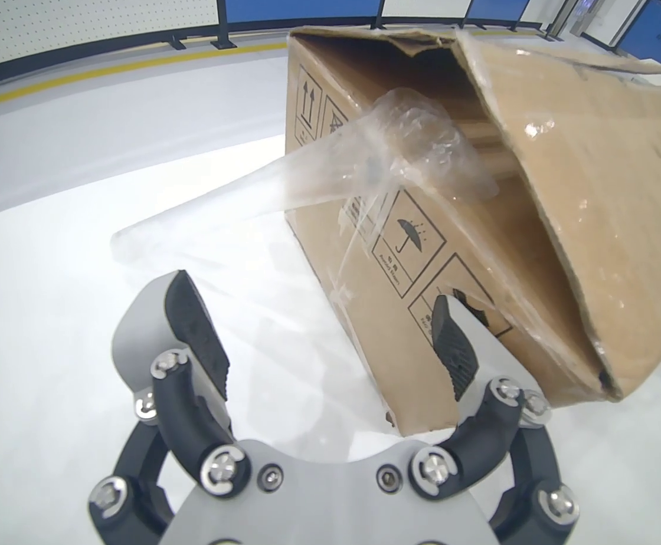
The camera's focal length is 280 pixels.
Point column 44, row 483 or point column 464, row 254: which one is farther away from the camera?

point column 44, row 483

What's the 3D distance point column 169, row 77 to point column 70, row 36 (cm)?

53.8 centimetres

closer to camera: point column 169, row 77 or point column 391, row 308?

point column 391, row 308

